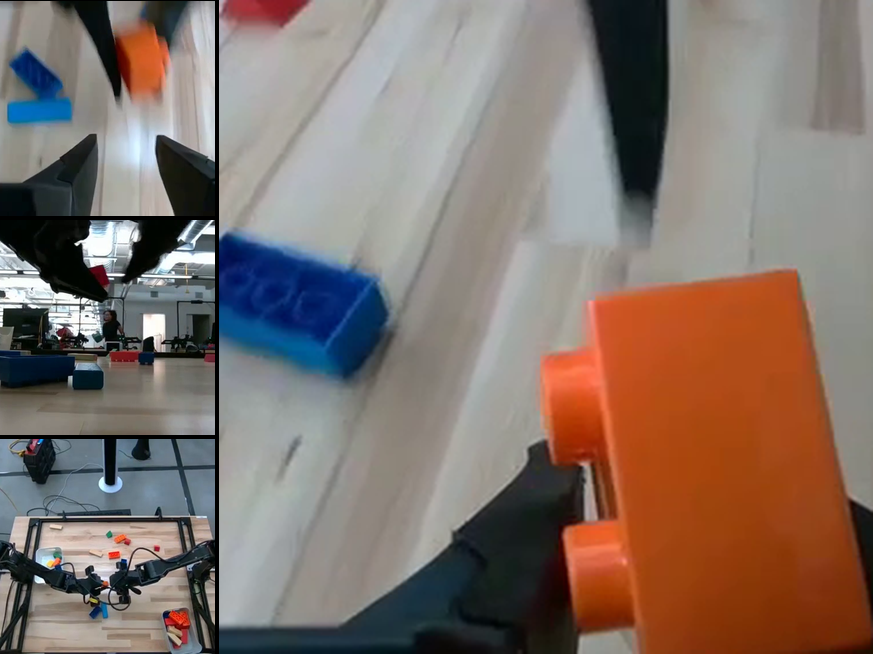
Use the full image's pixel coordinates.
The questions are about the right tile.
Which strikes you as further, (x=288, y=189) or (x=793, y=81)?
(x=793, y=81)

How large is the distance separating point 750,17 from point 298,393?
28.4 cm

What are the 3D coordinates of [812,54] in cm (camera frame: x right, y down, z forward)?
(12.7, -13.0, 35.1)

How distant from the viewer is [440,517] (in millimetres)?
223

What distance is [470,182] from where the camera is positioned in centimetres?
31.3

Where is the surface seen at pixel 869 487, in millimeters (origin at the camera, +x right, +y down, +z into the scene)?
(97, 48, 217)

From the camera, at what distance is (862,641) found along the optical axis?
0.195ft

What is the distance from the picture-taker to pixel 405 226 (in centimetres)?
30.0

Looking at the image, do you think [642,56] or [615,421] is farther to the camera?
[642,56]

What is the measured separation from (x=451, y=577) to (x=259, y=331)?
202 mm

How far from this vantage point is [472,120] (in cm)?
33.8

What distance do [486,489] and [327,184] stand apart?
0.160 metres

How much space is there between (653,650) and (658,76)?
66 mm

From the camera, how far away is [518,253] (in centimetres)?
28.6

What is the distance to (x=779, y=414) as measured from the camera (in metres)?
0.063

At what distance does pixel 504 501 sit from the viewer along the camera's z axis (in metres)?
0.085

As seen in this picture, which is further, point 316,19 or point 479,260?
point 316,19
